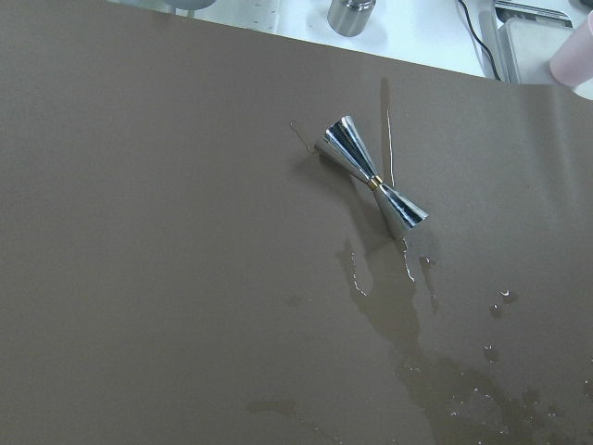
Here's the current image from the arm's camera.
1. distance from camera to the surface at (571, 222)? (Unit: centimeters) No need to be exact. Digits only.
46
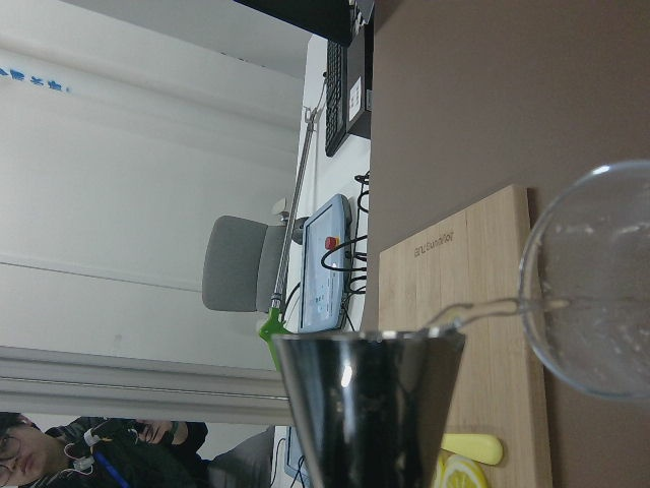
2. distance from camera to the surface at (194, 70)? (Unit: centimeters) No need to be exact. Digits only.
226
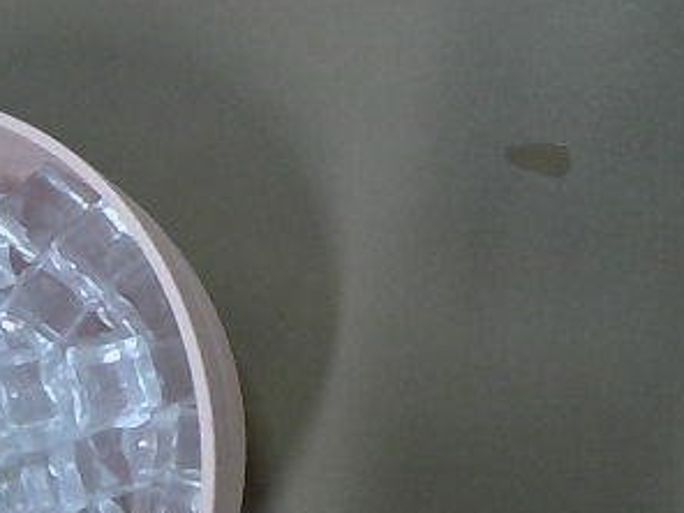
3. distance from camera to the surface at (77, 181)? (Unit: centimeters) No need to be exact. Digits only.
32
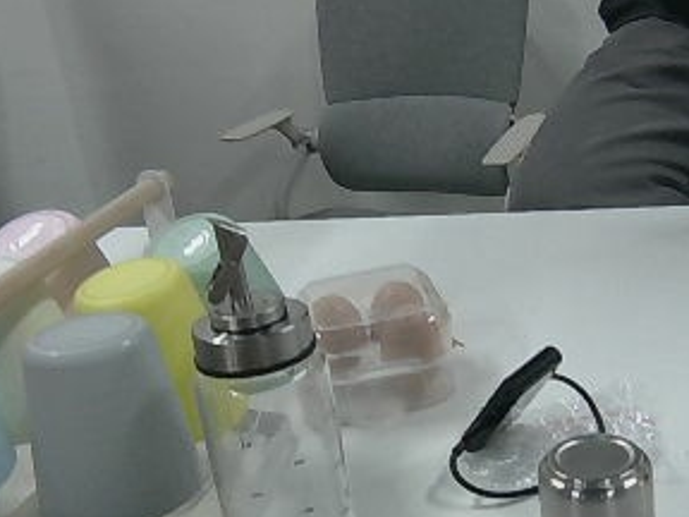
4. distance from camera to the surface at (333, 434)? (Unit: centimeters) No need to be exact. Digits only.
49
